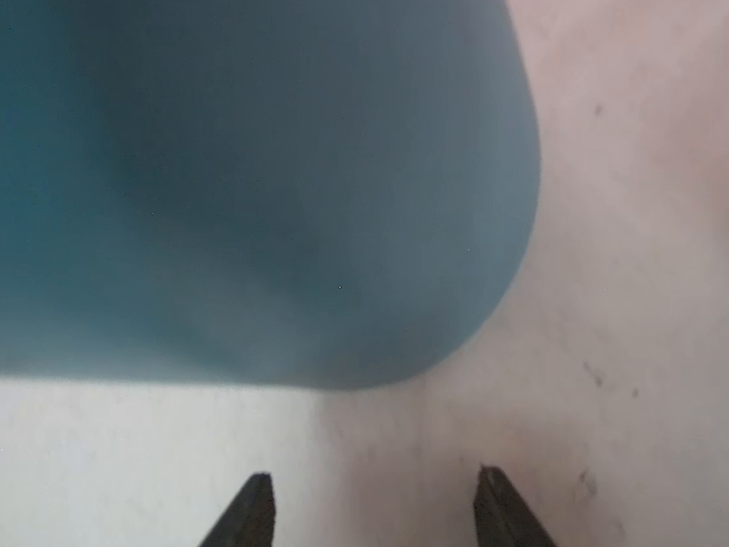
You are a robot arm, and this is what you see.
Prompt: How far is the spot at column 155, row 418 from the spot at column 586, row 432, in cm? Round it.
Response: About 13 cm.

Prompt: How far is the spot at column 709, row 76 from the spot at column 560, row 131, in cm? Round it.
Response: About 3 cm.

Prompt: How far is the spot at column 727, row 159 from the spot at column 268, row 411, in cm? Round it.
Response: About 13 cm.

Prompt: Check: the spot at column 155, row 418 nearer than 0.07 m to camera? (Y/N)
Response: N.

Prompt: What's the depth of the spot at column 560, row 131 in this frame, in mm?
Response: About 106 mm.

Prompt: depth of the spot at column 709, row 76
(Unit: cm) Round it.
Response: About 9 cm.

